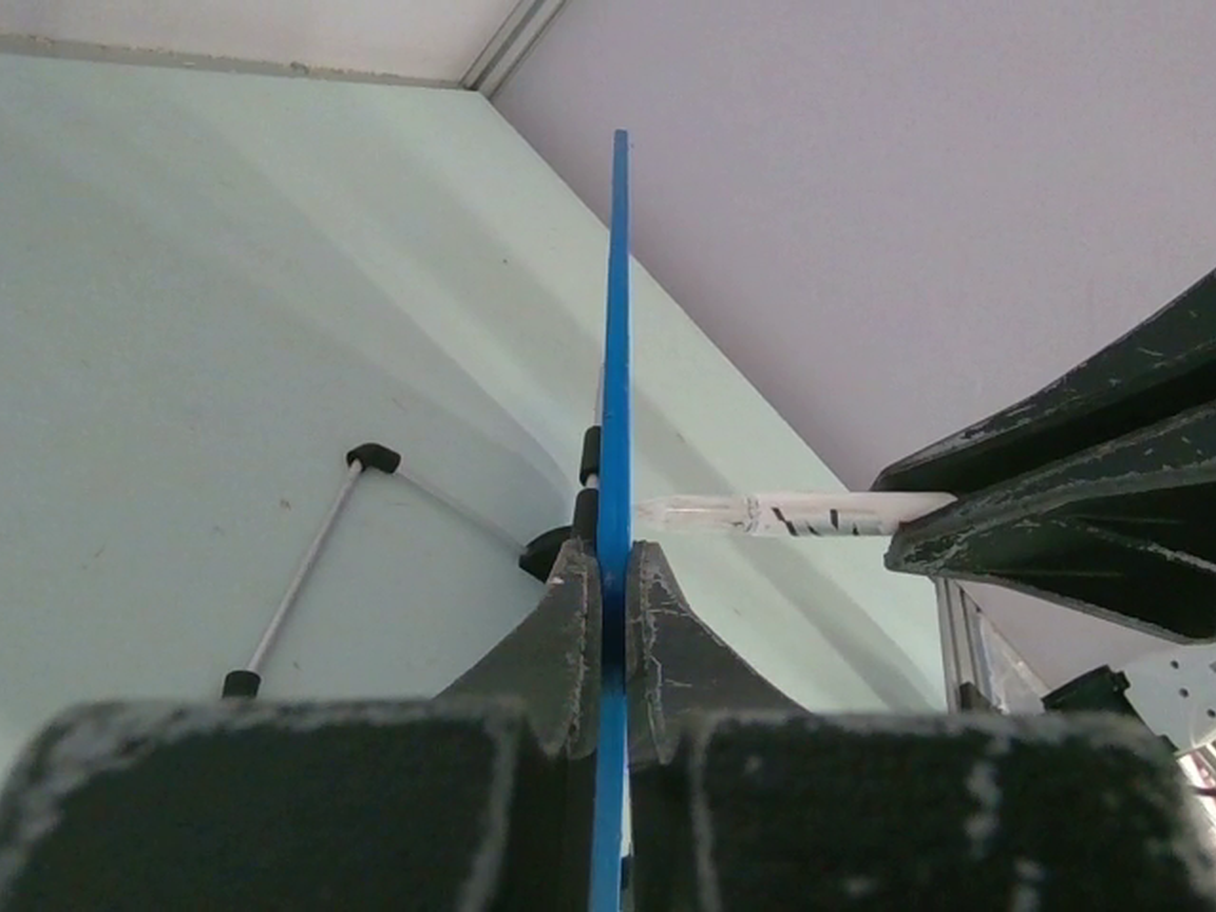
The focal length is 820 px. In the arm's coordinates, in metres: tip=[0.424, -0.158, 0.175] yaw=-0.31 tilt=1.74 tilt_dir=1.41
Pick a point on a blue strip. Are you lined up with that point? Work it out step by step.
Blue strip: at (614, 536)
Spot straight below the gripper: (214, 901)
Gap right in the image ≈ -0.008 m, ignoring height (the point only appears right of the landing spot because of the viewpoint)
Gap up in the image ≈ -0.006 m, ignoring height (the point only appears above the landing spot because of the viewpoint)
Image right, in the arm's axes = (cos(yaw), sin(yaw)) = (cos(-0.31), sin(-0.31)) = (0.952, -0.305)
Image up, in the arm's axes = (-sin(yaw), cos(yaw)) = (0.305, 0.952)
Move = gap right × image right + gap up × image up = -0.008 × (0.952, -0.305) + (-0.006) × (0.305, 0.952) = (-0.009, -0.003) m
Target = tip + move = (0.424, -0.158) + (-0.009, -0.003) = (0.415, -0.161) m
Length of the move = √((-0.009)² + (-0.003)²) = 0.009 m
Lined up (within 0.02 m)? 0.009 < 0.02, so yes
